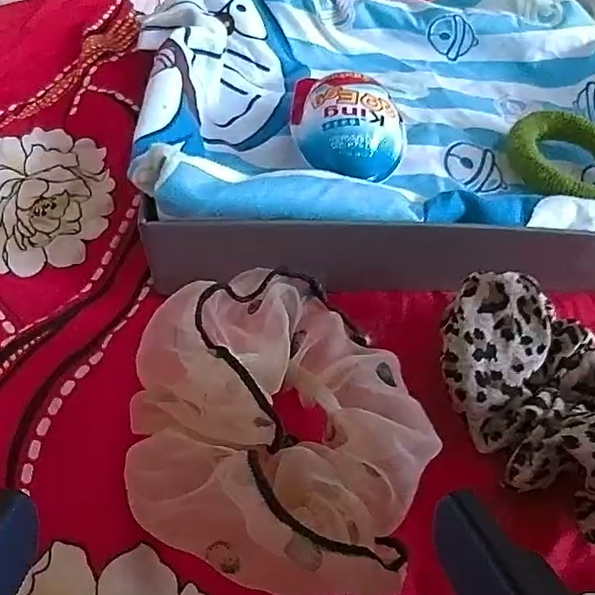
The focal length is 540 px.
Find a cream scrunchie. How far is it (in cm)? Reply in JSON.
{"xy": [319, 510], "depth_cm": 12.2}
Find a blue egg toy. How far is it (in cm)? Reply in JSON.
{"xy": [343, 120], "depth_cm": 20.5}
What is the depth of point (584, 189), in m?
0.211
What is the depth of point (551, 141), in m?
0.256
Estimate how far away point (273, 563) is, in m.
0.106
